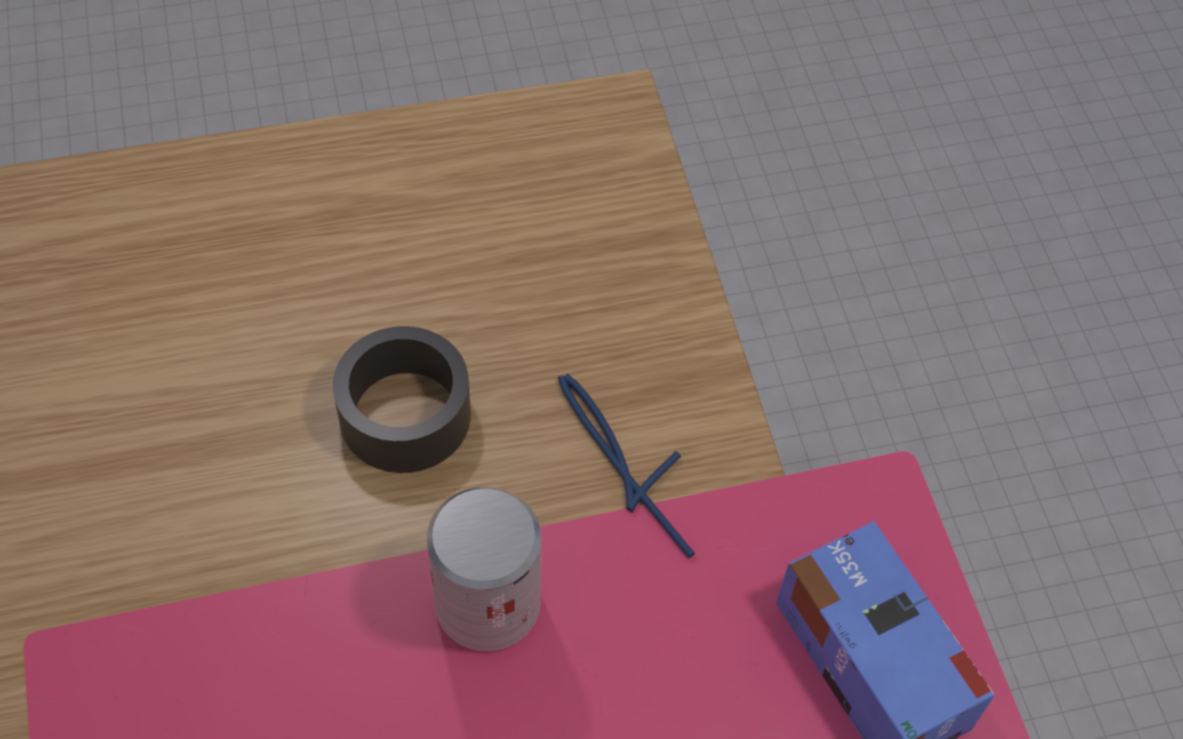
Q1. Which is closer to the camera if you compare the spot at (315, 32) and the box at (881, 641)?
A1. box at (881, 641)

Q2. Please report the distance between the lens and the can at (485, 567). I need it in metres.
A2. 1.020

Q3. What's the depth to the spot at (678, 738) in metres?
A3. 1.077

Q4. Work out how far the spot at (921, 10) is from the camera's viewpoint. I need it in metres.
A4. 2.469

